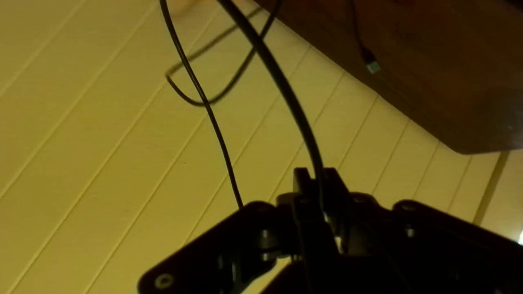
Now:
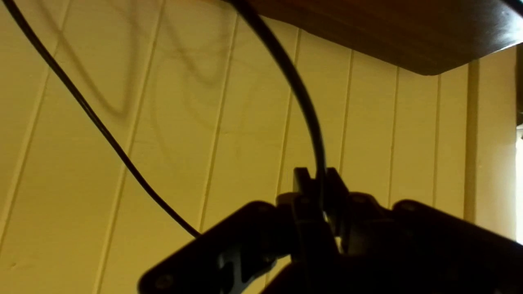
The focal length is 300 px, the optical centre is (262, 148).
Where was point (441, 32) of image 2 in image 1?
[468, 125]
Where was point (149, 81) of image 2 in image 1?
[280, 98]
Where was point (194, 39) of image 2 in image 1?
[311, 83]
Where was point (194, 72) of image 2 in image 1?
[305, 101]
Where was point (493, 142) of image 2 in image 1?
[502, 223]
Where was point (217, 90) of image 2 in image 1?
[314, 116]
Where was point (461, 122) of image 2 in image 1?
[479, 197]
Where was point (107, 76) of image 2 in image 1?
[260, 89]
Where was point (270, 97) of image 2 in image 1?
[344, 130]
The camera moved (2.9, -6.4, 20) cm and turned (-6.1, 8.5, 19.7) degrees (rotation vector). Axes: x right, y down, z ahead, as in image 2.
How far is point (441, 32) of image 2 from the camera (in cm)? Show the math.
Same point in image 1: (468, 125)
Lens distortion: small
With the camera's turn undone = (468, 125) rotated by (6.1, -8.5, -19.7) degrees = (390, 39)
Disparity in x = 390 - 441 = -51 px
Pixels from centre = 390 - 262 = 128 px
Depth = (focal length * move right - pixels from centre * move ahead) / disparity = (300 * 2.9 - 128 * 20) / (-51) = (870 - 2560) / (-51) = -1690 / (-51) = 33.1 cm
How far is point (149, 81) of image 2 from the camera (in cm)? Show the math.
Same point in image 1: (280, 98)
Lens distortion: small
With the camera's turn undone = (280, 98) rotated by (6.1, -8.5, -19.7) degrees = (212, 69)
Disparity in x = 212 - 149 = 63 px
Pixels from centre = 212 - 262 = -50 px
Depth = (focal length * move right - pixels from centre * move ahead) / disparity = (300 * 2.9 - (-50) * 20) / 63 = (870 - (-1000)) / 63 = 1870 / 63 = 29.7 cm
